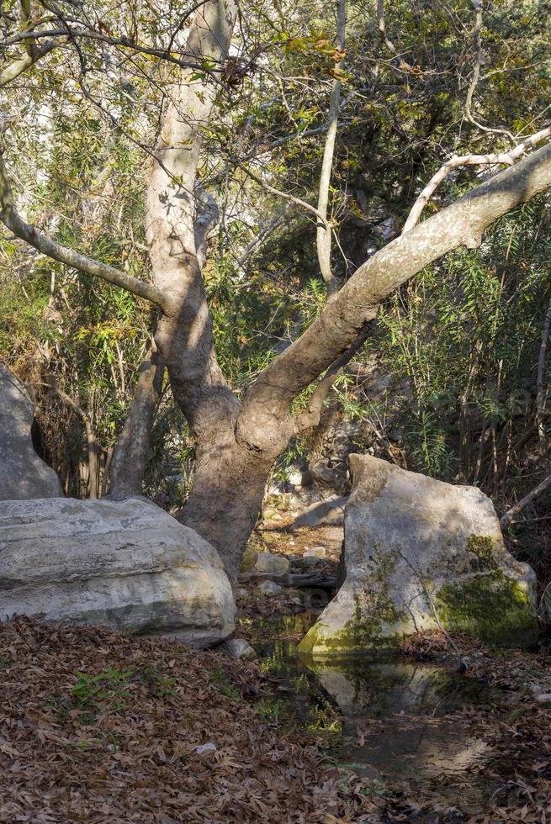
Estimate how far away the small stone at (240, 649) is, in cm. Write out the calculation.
Edge pixels: (220, 647), (255, 651)
Actual size: about 28.3 cm
Apparent size = sqrt((255 - 220)^2 + (651 - 647)^2) = 35 px
Focal length: about 810 px
Distance = focal length * actual size / apparent size = 810 * 28.3 / 35 = 654.9 cm
